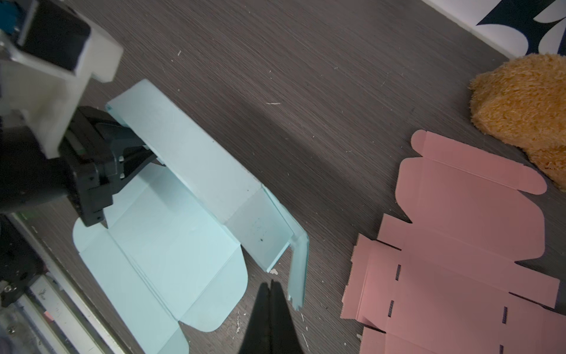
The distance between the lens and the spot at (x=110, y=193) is 0.167 m.
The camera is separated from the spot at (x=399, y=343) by 0.256 m.
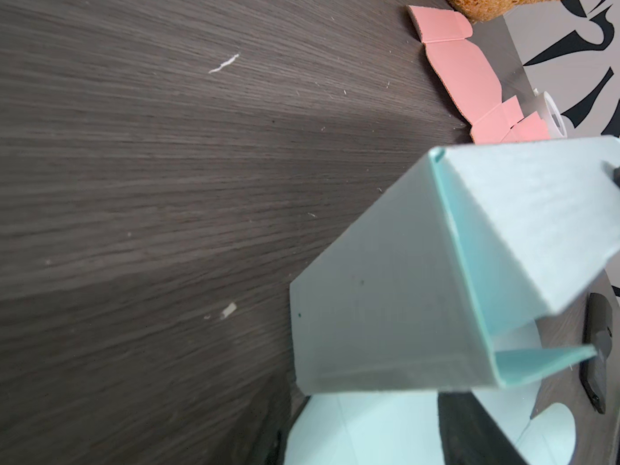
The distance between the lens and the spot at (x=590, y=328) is 0.338 m.
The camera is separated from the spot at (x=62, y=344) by 0.105 m.
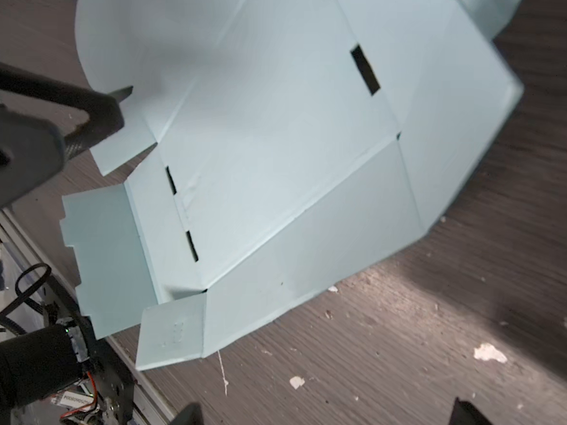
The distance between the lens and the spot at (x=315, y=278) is 0.125 m.
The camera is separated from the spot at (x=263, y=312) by 0.146 m.
